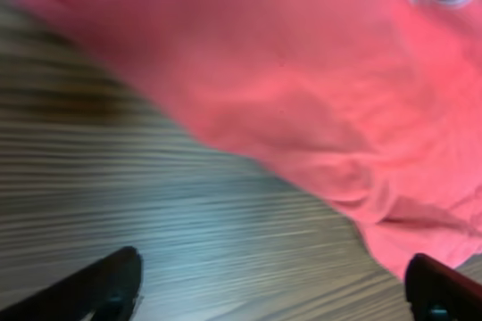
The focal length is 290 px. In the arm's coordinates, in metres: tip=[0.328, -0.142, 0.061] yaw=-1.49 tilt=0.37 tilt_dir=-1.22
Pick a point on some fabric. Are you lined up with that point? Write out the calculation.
Fabric: pixel (385, 98)
Where the gripper would land: (228, 179)
Error right in the picture ≈ 0.097 m
Error up in the picture ≈ 0.040 m
Picture right, in the arm's axes = (cos(yaw), sin(yaw)) = (cos(-1.49), sin(-1.49)) = (0.081, -0.997)
Picture up, in the arm's axes = (-sin(yaw), cos(yaw)) = (0.997, 0.081)
Move = error right · picture right + error up · picture up = 0.097 · (0.081, -0.997) + 0.040 · (0.997, 0.081) = (0.048, -0.093) m
Goal = tip + move = (0.328, -0.142) + (0.048, -0.093) = (0.376, -0.235) m
Length of the move = √(0.048² + (-0.093)²) = 0.105 m
Lined up (within 0.02 m)? 0.105 ≥ 0.02, so no
